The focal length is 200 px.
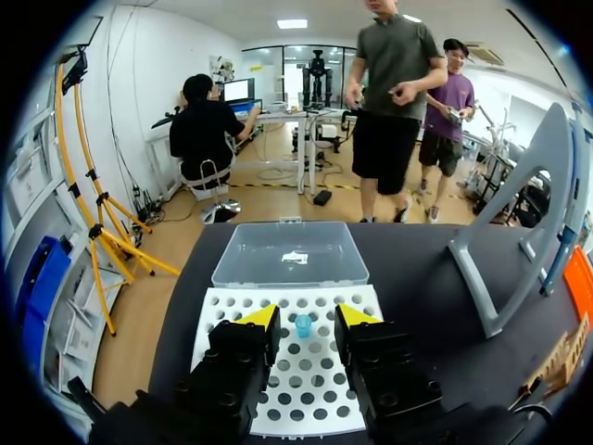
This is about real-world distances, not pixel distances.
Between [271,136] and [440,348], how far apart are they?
3.780m

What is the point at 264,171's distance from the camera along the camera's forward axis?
2.177m

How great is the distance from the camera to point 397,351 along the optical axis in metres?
0.067

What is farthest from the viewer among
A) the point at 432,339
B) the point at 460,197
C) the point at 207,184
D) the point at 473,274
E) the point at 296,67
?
the point at 296,67

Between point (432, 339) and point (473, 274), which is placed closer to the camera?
point (432, 339)

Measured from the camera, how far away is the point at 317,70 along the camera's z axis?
202.2 centimetres

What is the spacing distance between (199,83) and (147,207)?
1.393m

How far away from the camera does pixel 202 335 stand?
0.107 m

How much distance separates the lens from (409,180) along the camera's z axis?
83.68 inches

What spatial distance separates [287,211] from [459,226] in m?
1.386

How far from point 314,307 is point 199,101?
1.368 metres

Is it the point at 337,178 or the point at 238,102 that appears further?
the point at 337,178

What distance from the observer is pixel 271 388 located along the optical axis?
0.085 m

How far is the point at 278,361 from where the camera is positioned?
0.328 ft

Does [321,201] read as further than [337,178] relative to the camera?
No

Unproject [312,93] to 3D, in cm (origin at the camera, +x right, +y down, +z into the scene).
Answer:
(8.9, -198.6, 230.2)

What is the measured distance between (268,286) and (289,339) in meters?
0.045

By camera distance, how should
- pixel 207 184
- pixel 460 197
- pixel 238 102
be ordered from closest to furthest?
pixel 207 184, pixel 238 102, pixel 460 197

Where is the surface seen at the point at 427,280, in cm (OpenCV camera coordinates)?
(15.7, 6.3, 21.6)

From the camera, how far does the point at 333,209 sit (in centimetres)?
162.9

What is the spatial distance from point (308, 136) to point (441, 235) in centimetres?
284.8

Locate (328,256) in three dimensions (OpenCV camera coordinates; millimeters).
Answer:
(25, 28, 224)

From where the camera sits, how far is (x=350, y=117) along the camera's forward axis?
1276 millimetres
